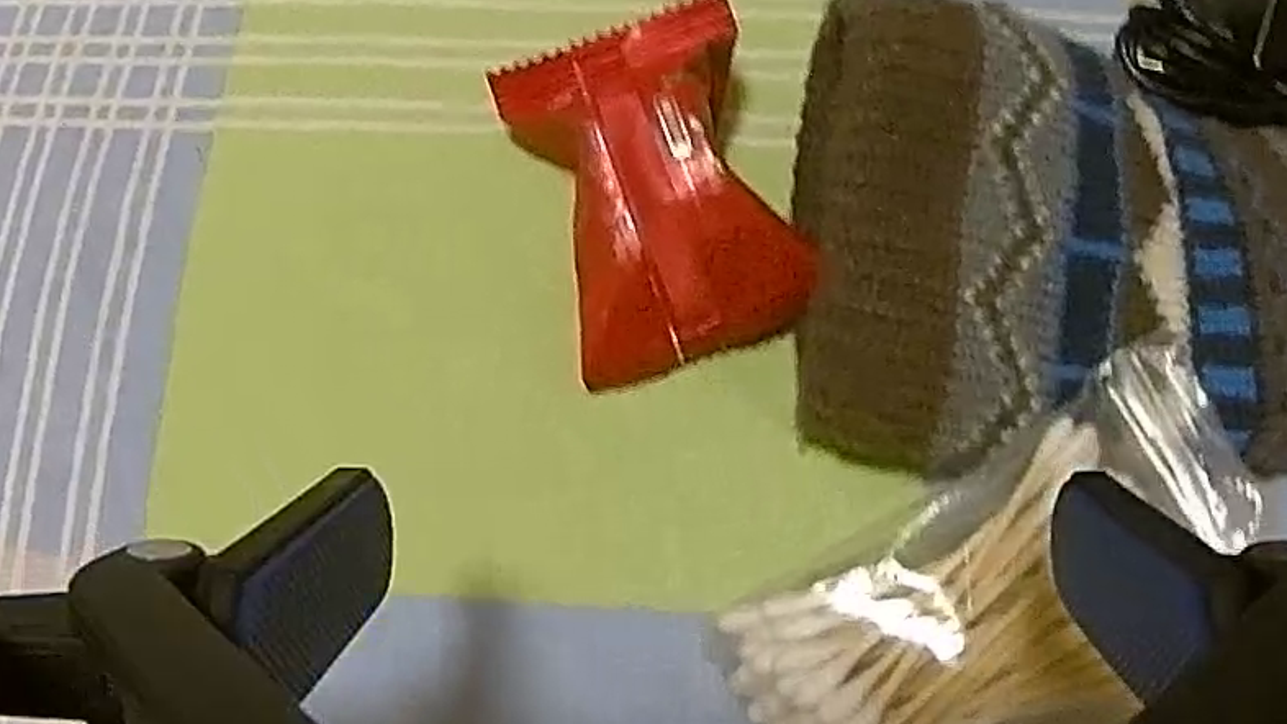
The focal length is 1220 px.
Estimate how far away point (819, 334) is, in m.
0.211
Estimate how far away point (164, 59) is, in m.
0.259
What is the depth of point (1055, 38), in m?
0.239
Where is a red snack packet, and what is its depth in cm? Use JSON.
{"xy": [688, 264], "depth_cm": 22.3}
